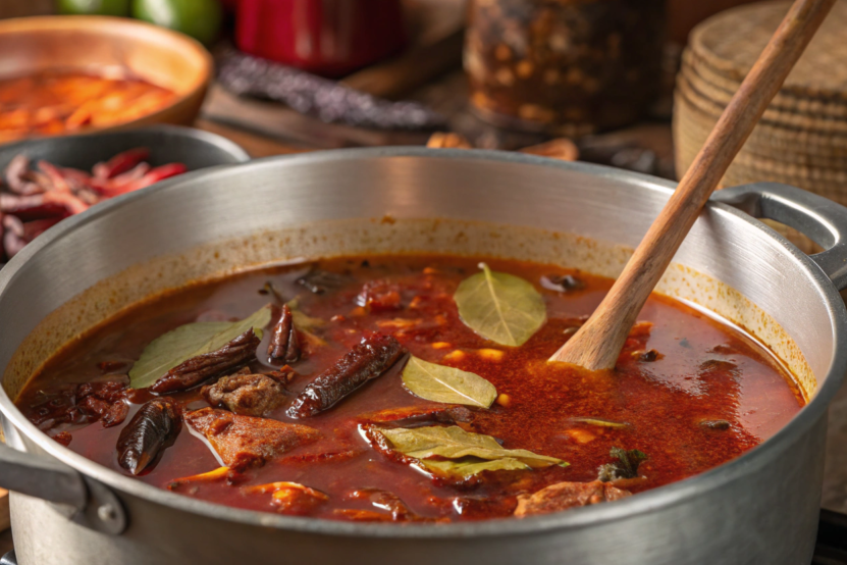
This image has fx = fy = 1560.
<question>In the real world, how wide is the dried chili pod at column 348, row 374? (Unit: cm) Tell me briefly.</question>
<answer>Best guess: 1.3 cm.</answer>
<question>Please identify which of the dried chili pod at column 348, row 374 and the green lime at column 180, row 6 is nearest the camera. Answer in a sentence.</question>
<answer>The closer one is the dried chili pod.</answer>
<question>Quick one: the chunk of meat at column 247, row 437 or the stockpot rim, which is farther out from the camera? Answer in a sentence.</question>
<answer>The chunk of meat is further.</answer>
